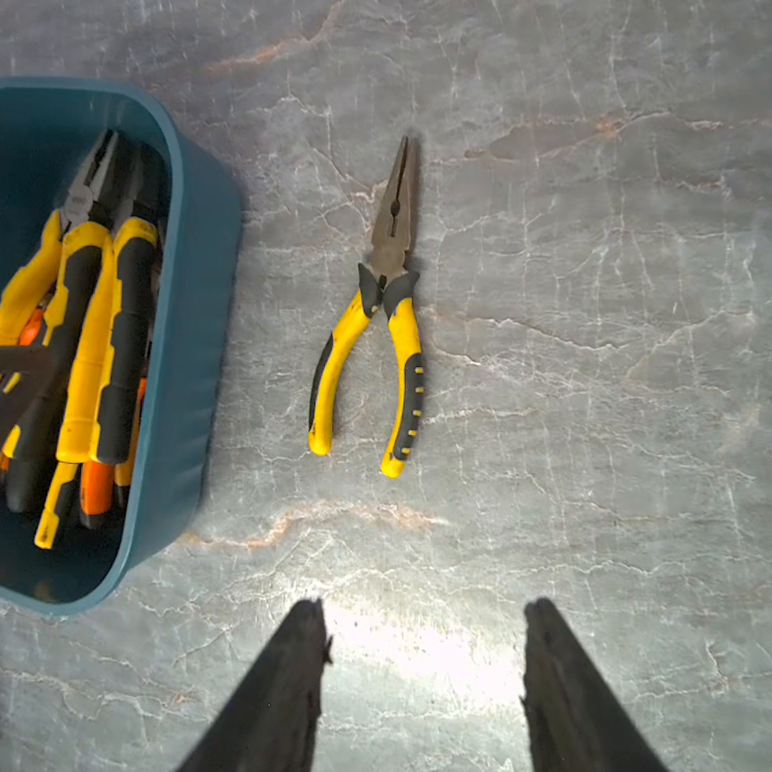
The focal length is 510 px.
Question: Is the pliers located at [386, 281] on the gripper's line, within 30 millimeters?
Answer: yes

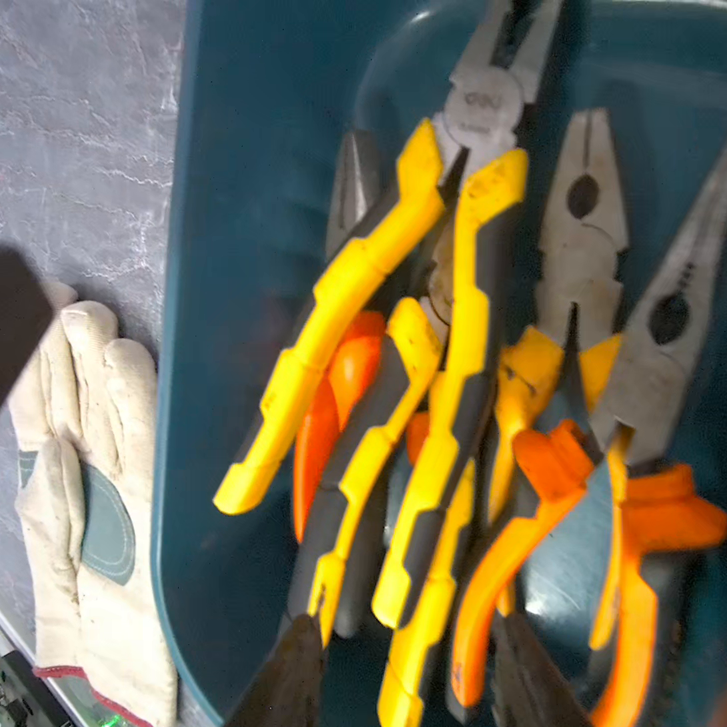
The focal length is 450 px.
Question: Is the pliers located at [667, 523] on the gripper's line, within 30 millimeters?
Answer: no

